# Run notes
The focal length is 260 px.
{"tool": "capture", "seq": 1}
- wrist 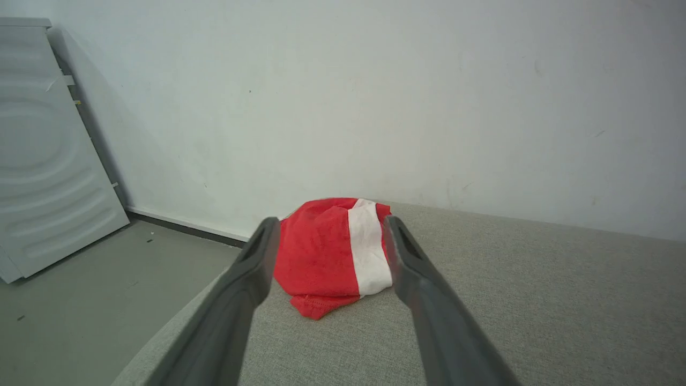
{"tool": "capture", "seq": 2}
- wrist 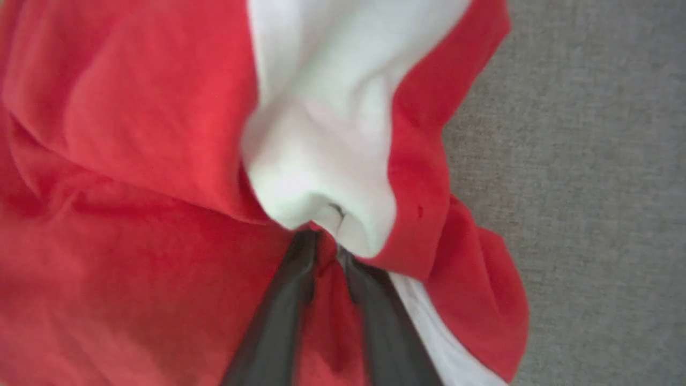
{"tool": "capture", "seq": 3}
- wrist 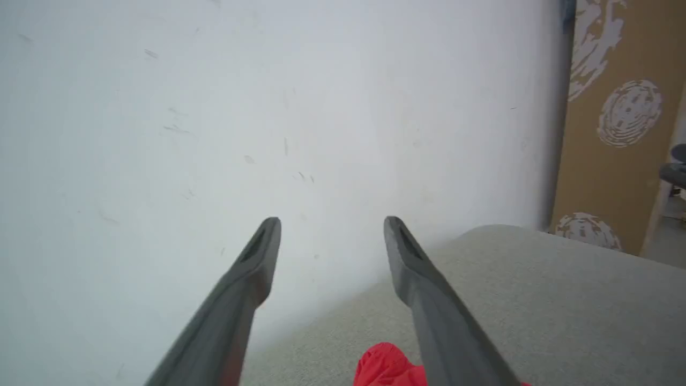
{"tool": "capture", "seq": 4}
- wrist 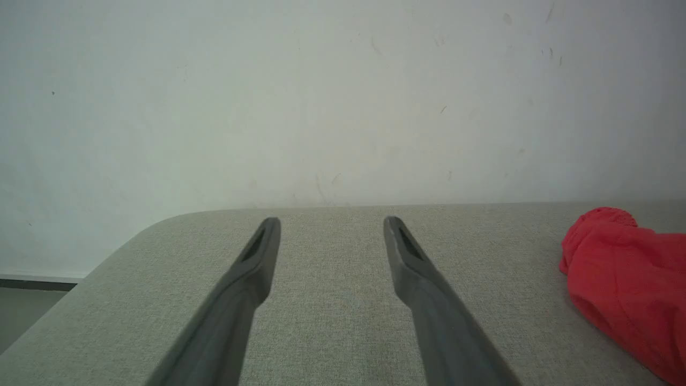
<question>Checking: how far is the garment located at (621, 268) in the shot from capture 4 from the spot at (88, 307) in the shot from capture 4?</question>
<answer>501 millimetres.</answer>
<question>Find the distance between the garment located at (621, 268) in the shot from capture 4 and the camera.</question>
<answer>183 millimetres.</answer>
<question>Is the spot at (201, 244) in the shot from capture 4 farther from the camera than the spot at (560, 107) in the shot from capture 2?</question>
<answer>Yes.</answer>
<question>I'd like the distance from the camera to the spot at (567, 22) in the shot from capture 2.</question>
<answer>90 millimetres.</answer>
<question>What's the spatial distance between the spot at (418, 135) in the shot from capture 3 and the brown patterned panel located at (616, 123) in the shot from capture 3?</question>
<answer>591 millimetres.</answer>
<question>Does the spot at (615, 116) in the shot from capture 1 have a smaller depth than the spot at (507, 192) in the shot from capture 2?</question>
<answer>No.</answer>
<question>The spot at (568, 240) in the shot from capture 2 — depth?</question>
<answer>96 millimetres.</answer>
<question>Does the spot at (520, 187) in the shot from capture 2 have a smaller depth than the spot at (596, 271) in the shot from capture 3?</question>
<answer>Yes.</answer>
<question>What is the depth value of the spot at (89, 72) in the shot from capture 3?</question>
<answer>288 millimetres.</answer>
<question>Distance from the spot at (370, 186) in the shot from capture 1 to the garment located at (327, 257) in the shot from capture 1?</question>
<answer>392 millimetres.</answer>
